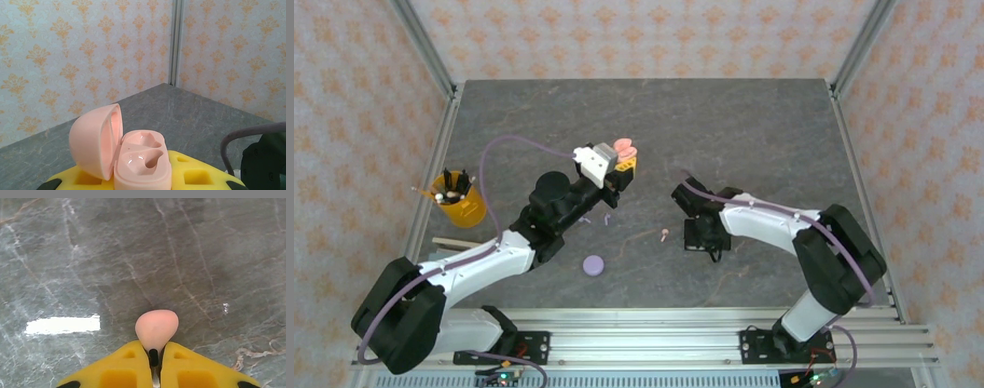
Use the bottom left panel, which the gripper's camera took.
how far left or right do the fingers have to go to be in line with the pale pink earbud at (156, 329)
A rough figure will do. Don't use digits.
One millimetre to the left
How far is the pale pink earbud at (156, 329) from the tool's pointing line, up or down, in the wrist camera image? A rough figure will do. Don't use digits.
Twelve millimetres up
